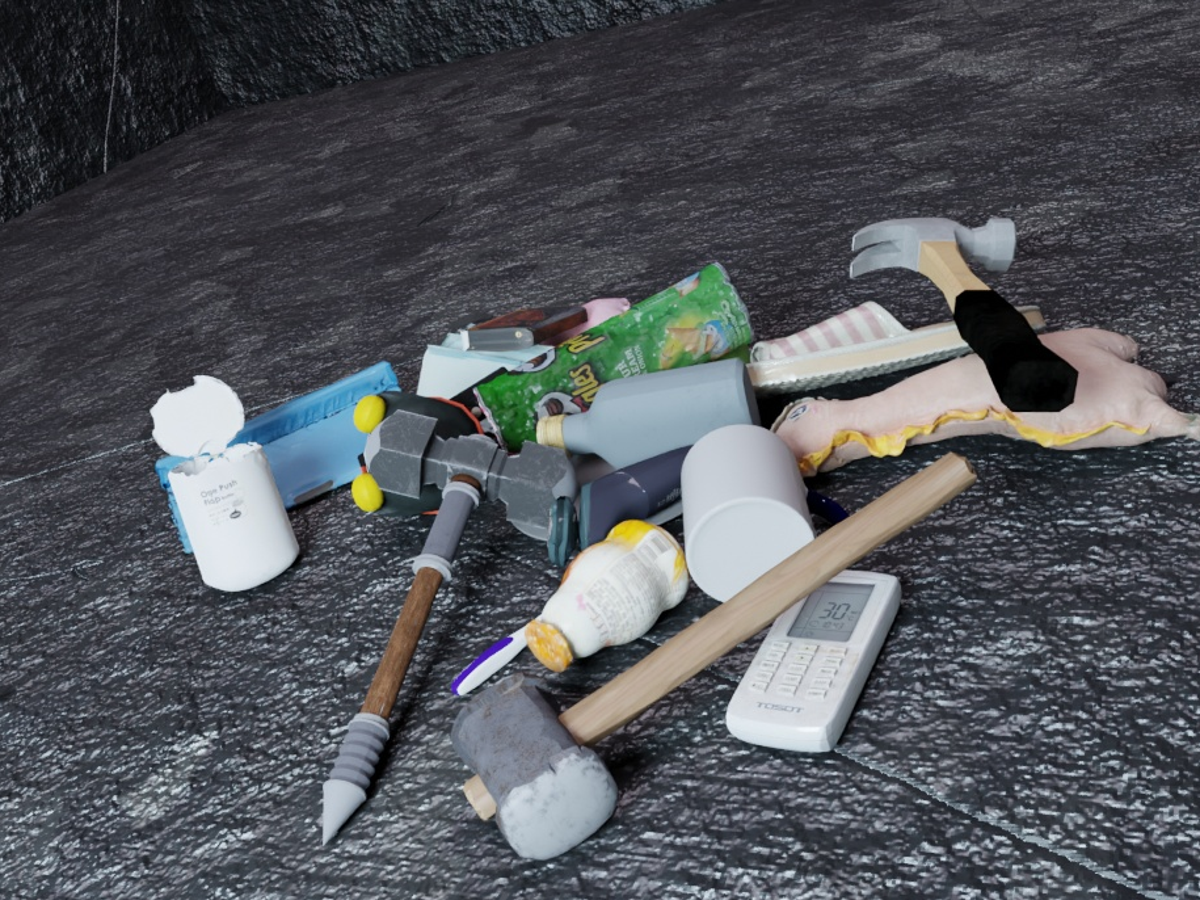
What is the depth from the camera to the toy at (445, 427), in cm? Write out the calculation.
Opposite edges: (354, 426), (481, 426)
True span parallel to the image plane ~ 10.1 cm
Apparent span = 481 - 354 = 127 px
Focal length ~ 1200 px
Depth = focal length * true span / apparent span = 1200 * 10.1 / 127 = 95.4 cm
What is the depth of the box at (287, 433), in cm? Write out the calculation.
Opposite edges: (162, 487), (399, 387)
True span parallel to the image plane ~ 23.4 cm
Apparent span = sqrt((399 - 162)**2 + (487 - 387)**2) = 257 px
Depth = focal length * true span / apparent span = 1200 * 23.4 / 257 = 109.3 cm
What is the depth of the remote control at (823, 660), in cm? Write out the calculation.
Opposite edges: (853, 570), (772, 748)
True span parallel to the image plane ~ 10.9 cm
Apparent span = sqrt((853 - 772)**2 + (748 - 570)**2) = 196 px
Depth = focal length * true span / apparent span = 1200 * 10.9 / 196 = 66.7 cm
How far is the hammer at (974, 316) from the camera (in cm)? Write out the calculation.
Opposite edges: (861, 229), (1070, 405)
True span parallel to the image plane ~ 18.9 cm
Apparent span = sqrt((1070 - 861)**2 + (405 - 229)**2) = 273 px
Depth = focal length * true span / apparent span = 1200 * 18.9 / 273 = 83.1 cm
